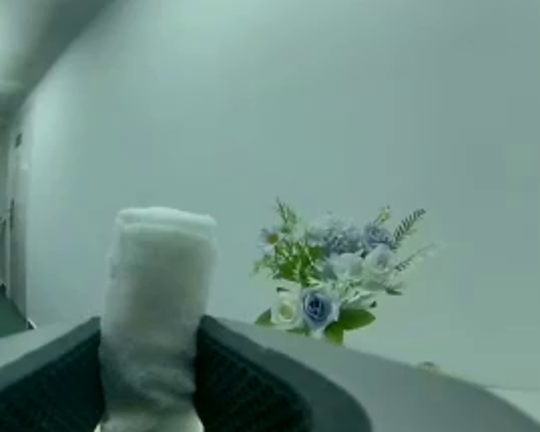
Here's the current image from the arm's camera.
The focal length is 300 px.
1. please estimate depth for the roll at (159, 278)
Around 0.09 meters.
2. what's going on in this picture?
a gripper with dark jaws is holding a rolled white cloth upright, with a bunch of blue and white flowers behind it against a pale wall.
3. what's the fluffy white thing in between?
the two dark gripper jaws
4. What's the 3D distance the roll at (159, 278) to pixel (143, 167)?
Just about 1.01 meters.
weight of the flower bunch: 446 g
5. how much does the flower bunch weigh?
446 g
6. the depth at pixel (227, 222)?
Pixel (227, 222) sits about 0.80 meters away.
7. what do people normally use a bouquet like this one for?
decorating a room
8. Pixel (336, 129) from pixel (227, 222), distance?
That's roughly 0.35 meters.
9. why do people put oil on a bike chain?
it cuts down friction and helps keep the chain from rusting.
